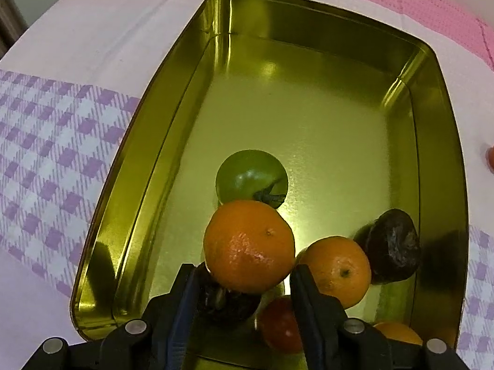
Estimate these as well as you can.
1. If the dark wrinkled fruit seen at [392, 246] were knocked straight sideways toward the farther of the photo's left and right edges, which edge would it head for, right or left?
Left
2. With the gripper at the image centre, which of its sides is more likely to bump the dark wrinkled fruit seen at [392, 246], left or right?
Right
